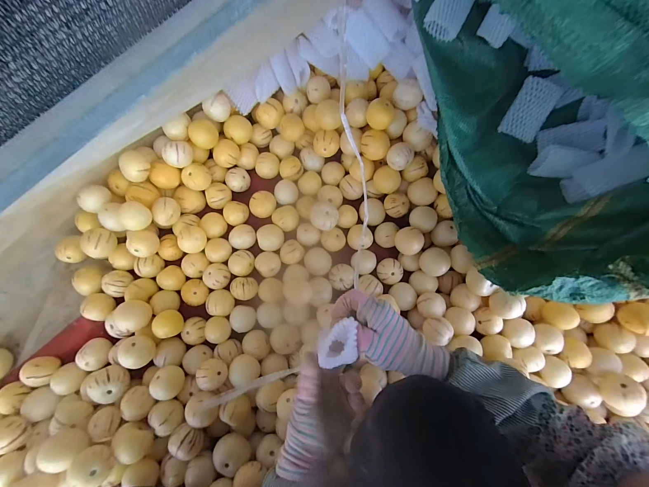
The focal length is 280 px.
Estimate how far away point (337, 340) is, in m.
0.279
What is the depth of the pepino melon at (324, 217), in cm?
52.4
